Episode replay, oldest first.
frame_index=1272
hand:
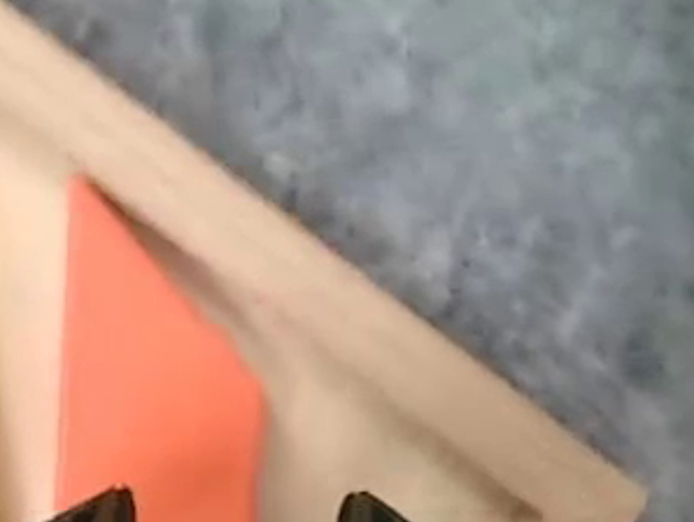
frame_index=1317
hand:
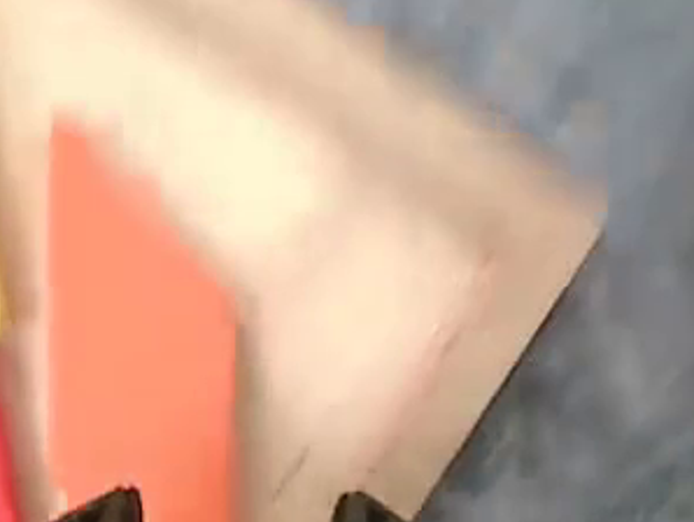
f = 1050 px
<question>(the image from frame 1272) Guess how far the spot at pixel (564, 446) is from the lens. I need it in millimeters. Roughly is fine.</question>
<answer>142 mm</answer>
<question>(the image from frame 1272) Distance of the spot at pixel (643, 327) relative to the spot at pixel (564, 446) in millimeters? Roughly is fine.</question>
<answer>20 mm</answer>
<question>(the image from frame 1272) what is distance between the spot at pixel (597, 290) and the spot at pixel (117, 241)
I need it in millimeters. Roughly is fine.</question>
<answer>64 mm</answer>
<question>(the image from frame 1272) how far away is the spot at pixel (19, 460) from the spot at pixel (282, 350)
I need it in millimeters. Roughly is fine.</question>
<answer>38 mm</answer>
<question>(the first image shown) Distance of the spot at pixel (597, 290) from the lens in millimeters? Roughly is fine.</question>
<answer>147 mm</answer>
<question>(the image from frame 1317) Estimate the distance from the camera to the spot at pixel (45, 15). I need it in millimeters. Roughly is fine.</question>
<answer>147 mm</answer>
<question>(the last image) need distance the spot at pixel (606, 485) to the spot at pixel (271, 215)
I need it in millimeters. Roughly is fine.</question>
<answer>65 mm</answer>
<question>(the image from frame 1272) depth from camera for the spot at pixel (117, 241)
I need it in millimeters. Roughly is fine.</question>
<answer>129 mm</answer>
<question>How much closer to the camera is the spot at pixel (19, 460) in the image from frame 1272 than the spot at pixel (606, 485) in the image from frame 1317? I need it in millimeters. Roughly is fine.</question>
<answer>30 mm</answer>
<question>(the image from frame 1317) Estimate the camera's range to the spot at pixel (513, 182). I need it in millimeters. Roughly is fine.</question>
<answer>155 mm</answer>
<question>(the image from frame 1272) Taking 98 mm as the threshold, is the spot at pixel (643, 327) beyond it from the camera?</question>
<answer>yes</answer>
